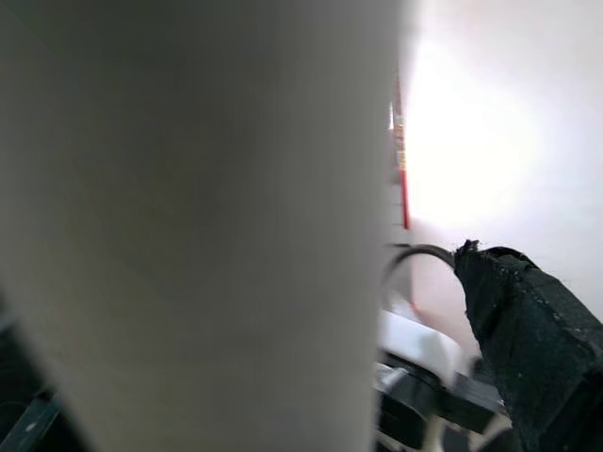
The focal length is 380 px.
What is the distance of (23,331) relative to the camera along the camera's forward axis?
0.067 meters

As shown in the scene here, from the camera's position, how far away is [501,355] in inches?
3.25

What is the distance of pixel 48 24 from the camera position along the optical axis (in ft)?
0.147

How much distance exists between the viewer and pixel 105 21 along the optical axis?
0.151 ft

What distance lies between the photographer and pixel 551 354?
67mm

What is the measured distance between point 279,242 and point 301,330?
0.016 meters

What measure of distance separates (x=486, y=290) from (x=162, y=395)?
7.2 centimetres

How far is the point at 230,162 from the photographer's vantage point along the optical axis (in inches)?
1.92

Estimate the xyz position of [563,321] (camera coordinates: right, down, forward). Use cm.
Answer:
(4.5, 1.7, 6.5)

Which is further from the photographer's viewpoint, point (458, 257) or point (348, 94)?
point (458, 257)

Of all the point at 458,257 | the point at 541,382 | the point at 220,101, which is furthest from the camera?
the point at 458,257

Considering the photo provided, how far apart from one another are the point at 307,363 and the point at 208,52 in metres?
0.049

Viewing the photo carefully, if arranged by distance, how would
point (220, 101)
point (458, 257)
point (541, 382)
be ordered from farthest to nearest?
point (458, 257) → point (541, 382) → point (220, 101)

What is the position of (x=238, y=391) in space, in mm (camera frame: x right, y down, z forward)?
(-10, 27, 61)

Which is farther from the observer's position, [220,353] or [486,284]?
[486,284]

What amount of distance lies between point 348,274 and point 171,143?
0.034m

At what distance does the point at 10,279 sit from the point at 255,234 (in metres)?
0.047

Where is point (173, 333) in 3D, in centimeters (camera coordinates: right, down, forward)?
(-1.9, 1.6, 5.5)

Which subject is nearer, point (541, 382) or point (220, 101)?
point (220, 101)

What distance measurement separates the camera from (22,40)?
46 mm

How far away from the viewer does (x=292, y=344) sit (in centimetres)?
6.1

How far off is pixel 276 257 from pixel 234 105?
2.1 centimetres

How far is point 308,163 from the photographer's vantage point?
0.174ft
